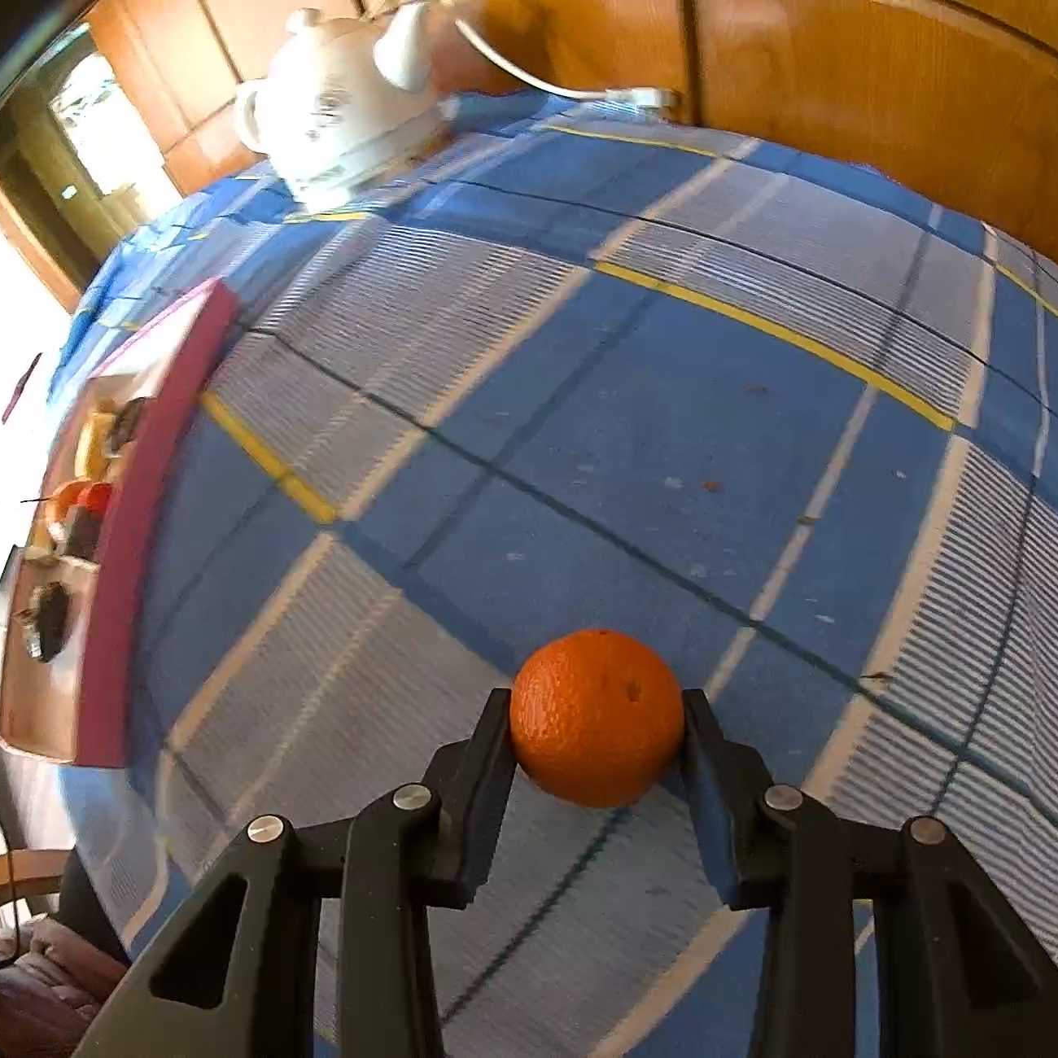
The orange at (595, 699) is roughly 3.7 cm across.
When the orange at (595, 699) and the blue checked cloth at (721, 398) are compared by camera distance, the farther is the blue checked cloth.
